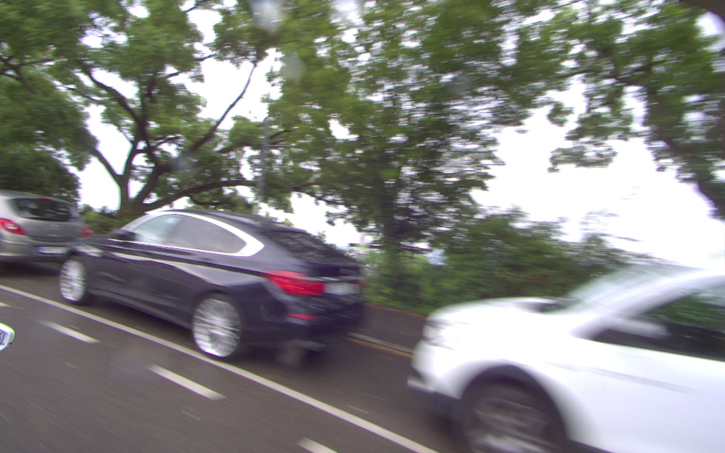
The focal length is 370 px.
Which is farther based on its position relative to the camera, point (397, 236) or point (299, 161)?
point (397, 236)

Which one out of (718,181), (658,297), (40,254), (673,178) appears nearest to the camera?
(658,297)

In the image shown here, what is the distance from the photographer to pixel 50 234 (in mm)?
6968

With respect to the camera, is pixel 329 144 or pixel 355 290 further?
pixel 329 144

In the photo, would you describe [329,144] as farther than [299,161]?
No

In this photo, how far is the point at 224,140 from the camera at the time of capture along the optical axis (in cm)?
1780

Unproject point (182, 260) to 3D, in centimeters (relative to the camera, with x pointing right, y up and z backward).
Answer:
(-211, -27, -431)

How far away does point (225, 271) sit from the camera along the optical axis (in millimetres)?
3973

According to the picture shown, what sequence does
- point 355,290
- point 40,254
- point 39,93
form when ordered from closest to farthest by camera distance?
point 355,290 → point 40,254 → point 39,93

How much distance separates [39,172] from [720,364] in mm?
19673

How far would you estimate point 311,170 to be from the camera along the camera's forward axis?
376 inches

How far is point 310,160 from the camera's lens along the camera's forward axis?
25.0 ft

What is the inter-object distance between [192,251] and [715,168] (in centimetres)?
941

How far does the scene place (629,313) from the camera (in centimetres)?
226

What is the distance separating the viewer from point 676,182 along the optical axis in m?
12.3

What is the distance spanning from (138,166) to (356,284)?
17.5 metres

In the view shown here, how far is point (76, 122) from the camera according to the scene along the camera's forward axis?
533 inches

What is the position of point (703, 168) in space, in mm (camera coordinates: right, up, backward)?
(6829, 1319, -7503)

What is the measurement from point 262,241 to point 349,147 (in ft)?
12.2

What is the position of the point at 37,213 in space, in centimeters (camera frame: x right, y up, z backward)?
(-599, 41, -683)

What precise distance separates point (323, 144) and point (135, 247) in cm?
467

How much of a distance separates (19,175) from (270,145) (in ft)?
29.3

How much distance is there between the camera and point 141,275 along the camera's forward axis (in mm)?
4614
